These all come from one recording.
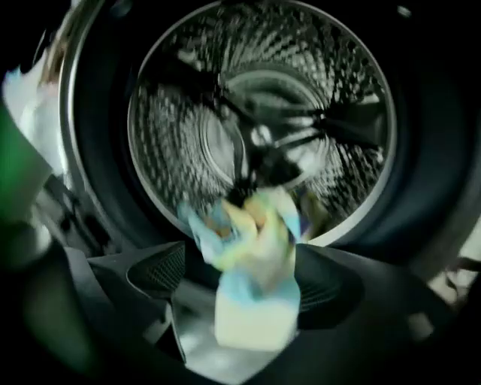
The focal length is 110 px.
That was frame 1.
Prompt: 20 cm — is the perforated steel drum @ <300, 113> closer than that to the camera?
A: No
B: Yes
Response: A

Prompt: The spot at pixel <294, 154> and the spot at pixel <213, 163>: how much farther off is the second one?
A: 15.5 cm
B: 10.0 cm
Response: B

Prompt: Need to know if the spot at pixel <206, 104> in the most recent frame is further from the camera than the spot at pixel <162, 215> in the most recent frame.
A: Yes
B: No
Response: A

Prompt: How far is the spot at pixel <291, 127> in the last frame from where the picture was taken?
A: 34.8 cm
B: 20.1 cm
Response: A

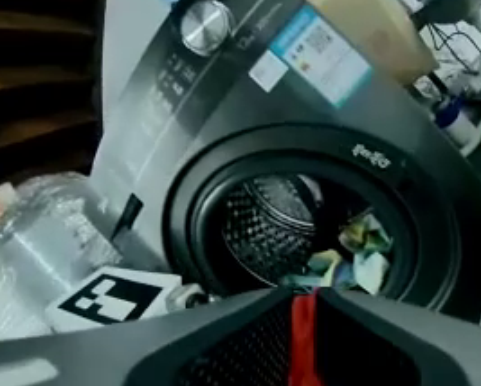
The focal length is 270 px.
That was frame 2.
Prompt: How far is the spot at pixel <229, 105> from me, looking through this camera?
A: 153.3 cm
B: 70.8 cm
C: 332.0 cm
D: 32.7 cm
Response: D

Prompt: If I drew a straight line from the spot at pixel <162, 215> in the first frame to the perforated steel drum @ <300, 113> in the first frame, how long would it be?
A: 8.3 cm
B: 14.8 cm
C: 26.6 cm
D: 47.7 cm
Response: D

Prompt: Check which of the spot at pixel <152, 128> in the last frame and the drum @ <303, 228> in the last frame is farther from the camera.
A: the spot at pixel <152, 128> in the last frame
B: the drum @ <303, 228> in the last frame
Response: B

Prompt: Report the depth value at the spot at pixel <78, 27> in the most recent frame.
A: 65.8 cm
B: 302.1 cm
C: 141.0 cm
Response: C

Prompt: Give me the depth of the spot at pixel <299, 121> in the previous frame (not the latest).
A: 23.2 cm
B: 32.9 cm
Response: B

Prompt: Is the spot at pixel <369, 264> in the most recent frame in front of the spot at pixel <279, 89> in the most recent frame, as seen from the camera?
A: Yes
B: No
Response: B

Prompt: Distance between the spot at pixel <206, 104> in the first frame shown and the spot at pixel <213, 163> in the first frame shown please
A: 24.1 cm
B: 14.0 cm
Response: A

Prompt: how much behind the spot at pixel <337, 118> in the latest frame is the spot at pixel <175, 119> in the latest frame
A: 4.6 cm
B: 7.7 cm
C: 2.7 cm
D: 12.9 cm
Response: B

